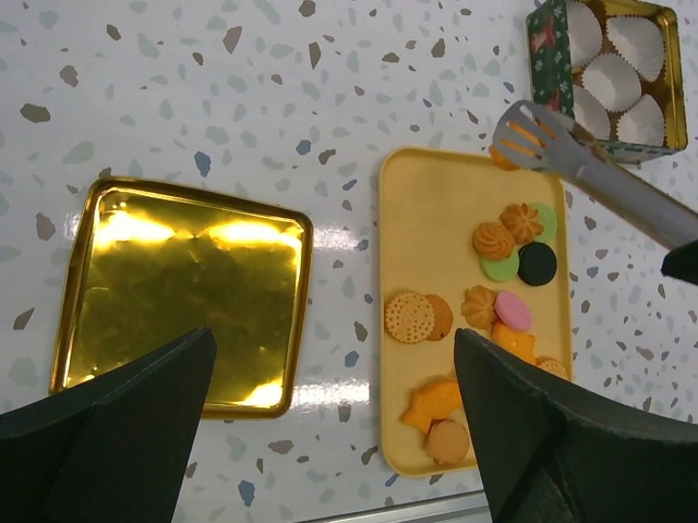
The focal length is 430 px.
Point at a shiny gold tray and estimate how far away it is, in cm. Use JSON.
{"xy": [170, 258], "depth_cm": 33.8}
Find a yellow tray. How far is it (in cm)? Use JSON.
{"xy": [437, 193], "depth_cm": 42.3}
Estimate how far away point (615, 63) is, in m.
0.480
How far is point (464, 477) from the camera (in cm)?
41.0
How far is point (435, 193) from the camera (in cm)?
42.2
